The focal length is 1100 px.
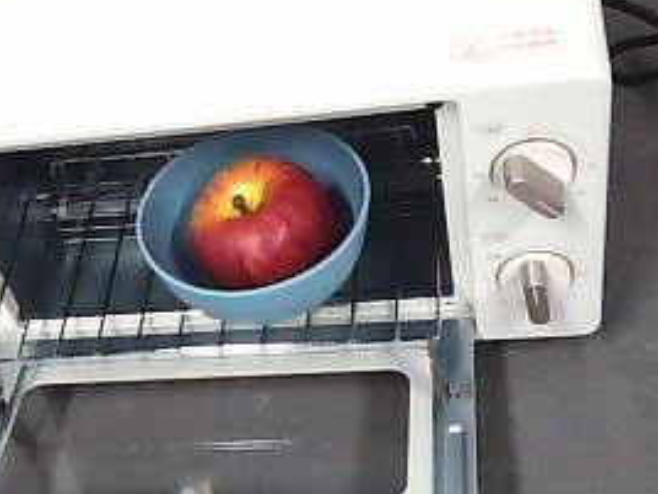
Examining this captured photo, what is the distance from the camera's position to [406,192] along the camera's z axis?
60.0 cm

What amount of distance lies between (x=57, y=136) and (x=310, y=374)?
22.2cm

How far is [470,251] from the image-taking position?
1.865ft

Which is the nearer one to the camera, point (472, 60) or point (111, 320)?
point (472, 60)

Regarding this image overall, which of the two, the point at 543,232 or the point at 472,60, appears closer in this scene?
the point at 472,60

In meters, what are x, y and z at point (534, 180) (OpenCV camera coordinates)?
(0.091, -0.029, 0.517)

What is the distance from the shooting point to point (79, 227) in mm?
678

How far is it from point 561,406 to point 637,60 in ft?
0.927

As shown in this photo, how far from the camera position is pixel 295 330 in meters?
0.632

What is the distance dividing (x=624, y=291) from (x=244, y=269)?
0.814 feet

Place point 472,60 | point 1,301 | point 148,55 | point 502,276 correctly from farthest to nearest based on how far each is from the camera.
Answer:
point 1,301 > point 502,276 > point 148,55 > point 472,60

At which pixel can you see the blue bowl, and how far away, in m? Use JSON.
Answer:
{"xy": [170, 256], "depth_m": 0.556}

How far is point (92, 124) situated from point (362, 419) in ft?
0.768

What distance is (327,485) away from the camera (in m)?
0.604

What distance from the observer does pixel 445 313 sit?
613mm

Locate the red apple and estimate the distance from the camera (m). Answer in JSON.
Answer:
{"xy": [254, 222], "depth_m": 0.535}

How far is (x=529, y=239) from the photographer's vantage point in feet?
1.833

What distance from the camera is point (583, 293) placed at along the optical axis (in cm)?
58.8

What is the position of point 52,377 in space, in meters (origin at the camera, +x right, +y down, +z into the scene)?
(-0.164, 0.078, 0.644)
